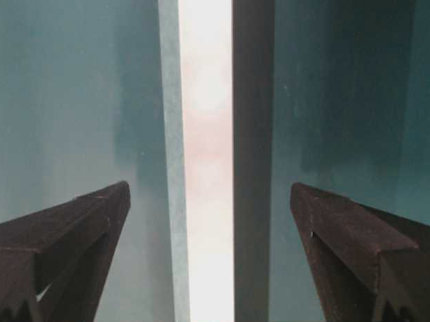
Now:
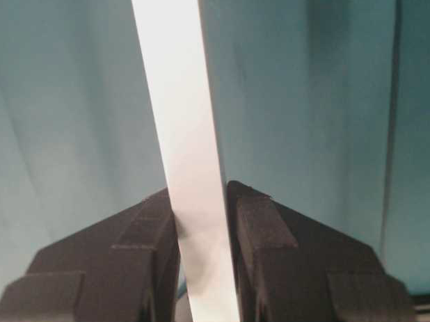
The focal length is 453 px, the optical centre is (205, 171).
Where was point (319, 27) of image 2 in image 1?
out of view
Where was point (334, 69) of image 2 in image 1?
out of view
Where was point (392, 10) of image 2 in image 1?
out of view
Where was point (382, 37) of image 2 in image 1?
out of view
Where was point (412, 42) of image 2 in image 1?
out of view
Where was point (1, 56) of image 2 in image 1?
out of view
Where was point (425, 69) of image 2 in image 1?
out of view
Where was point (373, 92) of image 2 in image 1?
out of view
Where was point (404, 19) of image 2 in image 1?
out of view
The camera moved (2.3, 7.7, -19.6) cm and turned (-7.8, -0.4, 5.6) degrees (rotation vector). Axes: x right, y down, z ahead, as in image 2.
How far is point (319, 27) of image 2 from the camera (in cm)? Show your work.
Match in image 1: out of view, so can't triangulate
Estimated depth ≈ 36.4 cm
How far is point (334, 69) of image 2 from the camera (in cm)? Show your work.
Match in image 1: out of view, so can't triangulate
Estimated depth ≈ 37.8 cm
